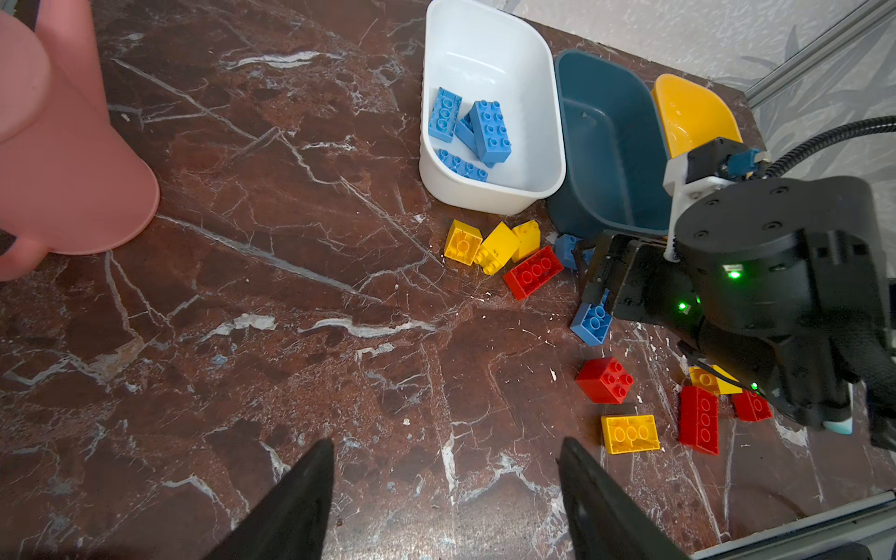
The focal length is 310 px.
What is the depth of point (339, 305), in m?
0.295
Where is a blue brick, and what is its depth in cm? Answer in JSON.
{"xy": [486, 119], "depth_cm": 35.0}
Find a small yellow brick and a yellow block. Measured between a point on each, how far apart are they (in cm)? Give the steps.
Small yellow brick: at (527, 230), depth ~ 35.0 cm
Yellow block: at (630, 432), depth ~ 33.3 cm
Gap in the image plane ~ 22.9 cm
Depth gap = 35.0 - 33.3 = 1.7 cm
Straight-line distance = sqrt(gap in the image plane**2 + depth gap**2) = sqrt(22.9**2 + 1.7**2) = 23.0 cm
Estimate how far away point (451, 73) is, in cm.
41.8
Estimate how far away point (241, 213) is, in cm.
29.2
